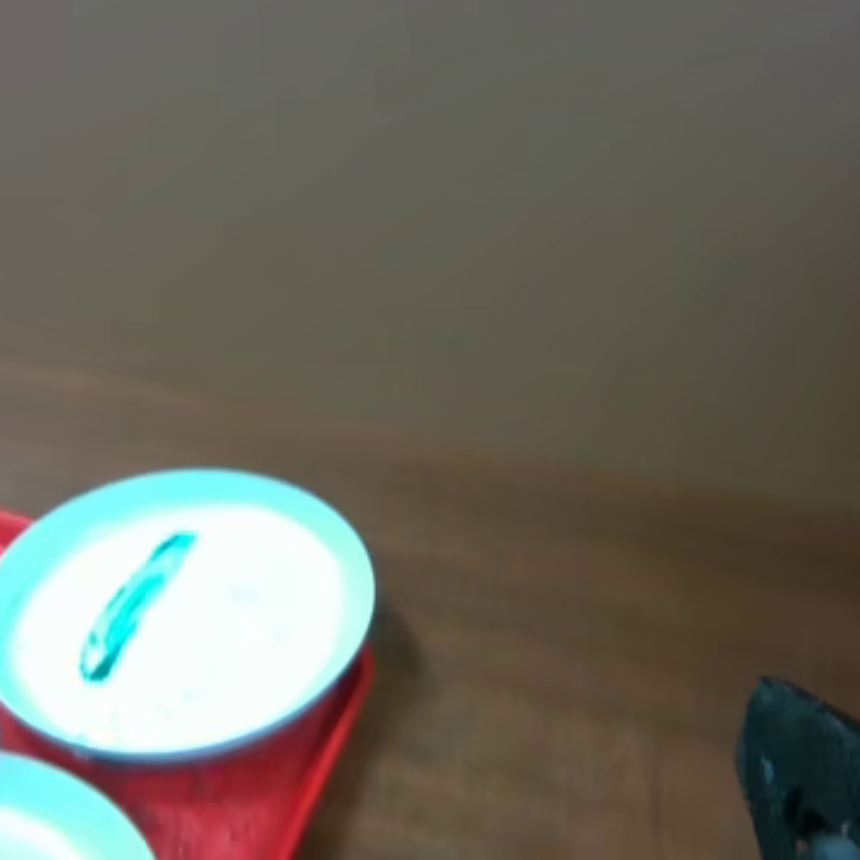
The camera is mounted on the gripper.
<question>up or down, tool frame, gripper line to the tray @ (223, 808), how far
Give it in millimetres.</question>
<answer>down: 182mm</answer>
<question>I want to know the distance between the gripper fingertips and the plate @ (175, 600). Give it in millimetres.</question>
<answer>312mm</answer>
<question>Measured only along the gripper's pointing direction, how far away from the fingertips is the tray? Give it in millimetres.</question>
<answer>134mm</answer>
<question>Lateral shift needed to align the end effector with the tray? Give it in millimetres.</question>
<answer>left: 56mm</answer>
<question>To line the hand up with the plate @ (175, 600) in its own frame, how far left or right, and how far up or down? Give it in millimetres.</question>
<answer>left: 98mm / down: 168mm</answer>
